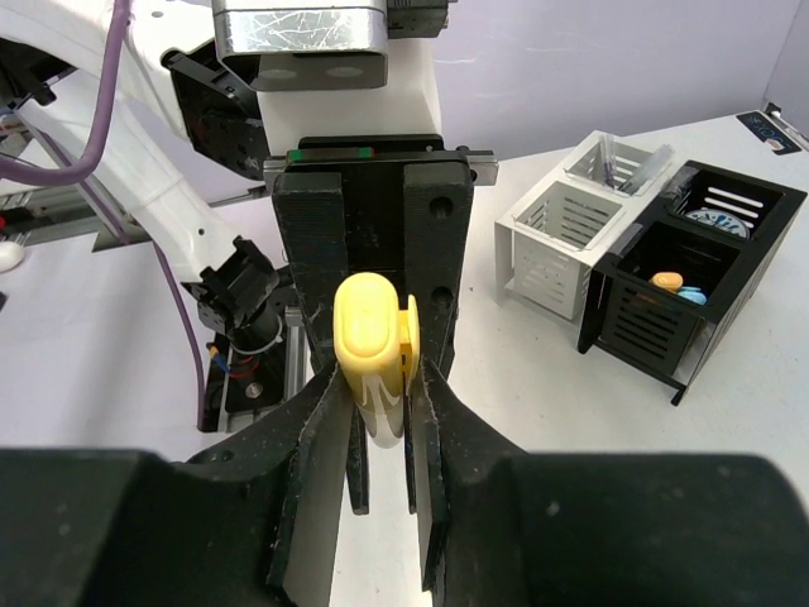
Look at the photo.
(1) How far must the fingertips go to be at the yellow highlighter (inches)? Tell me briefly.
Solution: Measured from the fingertips, the yellow highlighter is 1.8 inches away.
